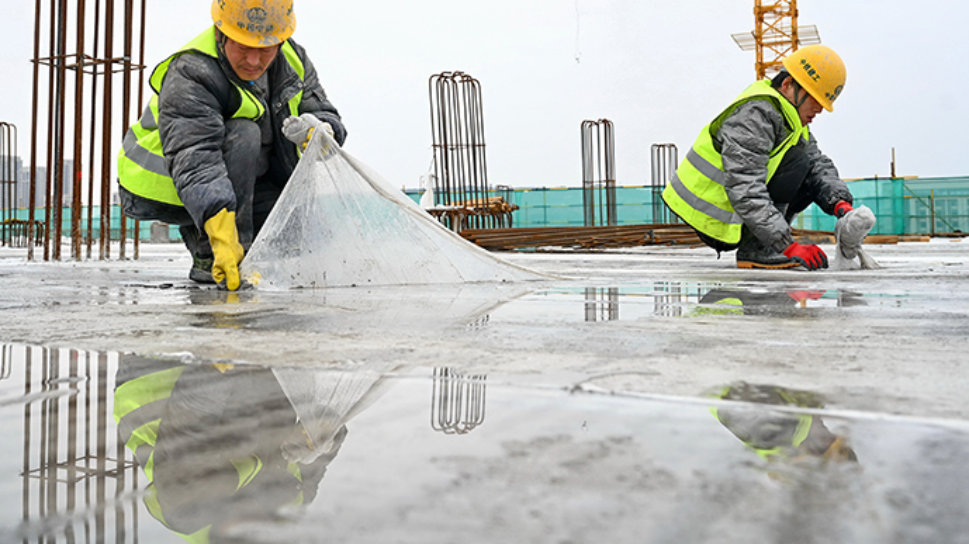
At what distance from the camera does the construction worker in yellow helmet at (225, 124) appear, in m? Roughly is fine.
2.88 m
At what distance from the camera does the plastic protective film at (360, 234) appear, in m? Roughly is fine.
2.64 m
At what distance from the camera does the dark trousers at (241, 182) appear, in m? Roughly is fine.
2.92 m
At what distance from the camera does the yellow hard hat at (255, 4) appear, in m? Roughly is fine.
2.72 m
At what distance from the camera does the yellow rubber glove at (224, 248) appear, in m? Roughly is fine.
2.59 m
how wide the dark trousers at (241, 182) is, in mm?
388 mm
